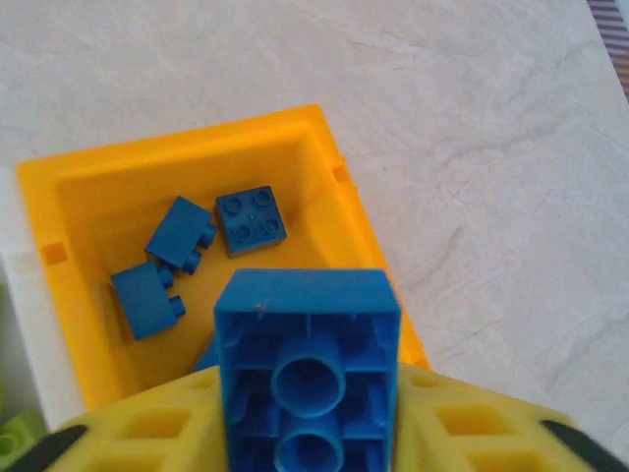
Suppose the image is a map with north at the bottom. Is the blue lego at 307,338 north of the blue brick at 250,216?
yes

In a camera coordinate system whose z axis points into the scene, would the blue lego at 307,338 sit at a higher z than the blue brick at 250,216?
no

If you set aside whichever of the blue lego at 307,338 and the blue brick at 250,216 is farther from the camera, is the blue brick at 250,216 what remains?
no

